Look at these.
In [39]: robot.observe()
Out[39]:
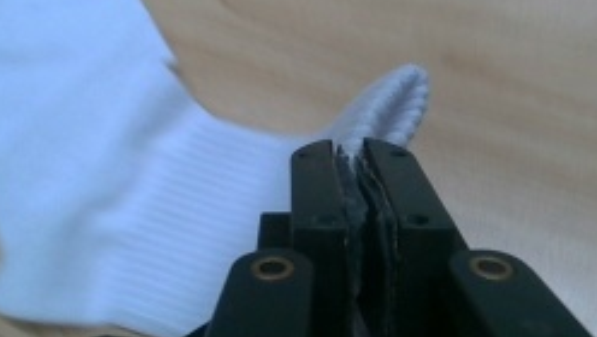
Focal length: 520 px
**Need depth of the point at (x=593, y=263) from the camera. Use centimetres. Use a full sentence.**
The distance between the lens and the point at (x=593, y=263) is 14.9 cm.

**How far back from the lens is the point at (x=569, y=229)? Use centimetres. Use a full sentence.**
In this image, the depth of the point at (x=569, y=229) is roughly 15.4 cm.

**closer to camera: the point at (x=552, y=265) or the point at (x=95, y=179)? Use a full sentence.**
The point at (x=552, y=265) and the point at (x=95, y=179) differ in depth, and the closer of them is the point at (x=552, y=265).

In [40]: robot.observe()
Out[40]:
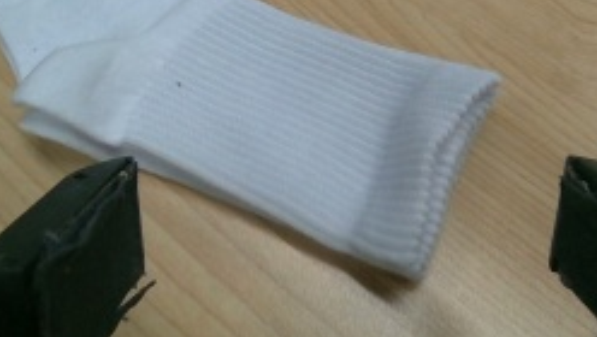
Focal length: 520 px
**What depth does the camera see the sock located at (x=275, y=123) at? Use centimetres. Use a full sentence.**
The sock located at (x=275, y=123) sits 16.8 cm from the camera.

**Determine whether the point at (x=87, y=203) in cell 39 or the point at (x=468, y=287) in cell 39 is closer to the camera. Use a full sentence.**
Between the point at (x=468, y=287) in cell 39 and the point at (x=87, y=203) in cell 39, the nearer to the camera turns out to be the point at (x=468, y=287) in cell 39.

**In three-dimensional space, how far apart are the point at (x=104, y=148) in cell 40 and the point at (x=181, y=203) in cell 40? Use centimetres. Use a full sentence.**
The estimated distance from the point at (x=181, y=203) in cell 40 to the point at (x=104, y=148) in cell 40 is 3.0 cm.

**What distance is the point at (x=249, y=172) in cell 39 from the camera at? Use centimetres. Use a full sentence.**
The point at (x=249, y=172) in cell 39 is at a depth of 17.6 cm.

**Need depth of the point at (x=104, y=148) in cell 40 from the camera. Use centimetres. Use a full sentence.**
The point at (x=104, y=148) in cell 40 is at a depth of 16.6 cm.

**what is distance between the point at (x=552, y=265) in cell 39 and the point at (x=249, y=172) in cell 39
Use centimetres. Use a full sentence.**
The point at (x=552, y=265) in cell 39 and the point at (x=249, y=172) in cell 39 are 9.7 cm apart.

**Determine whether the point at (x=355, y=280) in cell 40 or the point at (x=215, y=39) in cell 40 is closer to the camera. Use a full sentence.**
Between the point at (x=355, y=280) in cell 40 and the point at (x=215, y=39) in cell 40, the one that comes first in depth is the point at (x=355, y=280) in cell 40.

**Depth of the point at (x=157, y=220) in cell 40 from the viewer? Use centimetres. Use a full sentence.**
The range from the camera to the point at (x=157, y=220) in cell 40 is 16.6 cm.

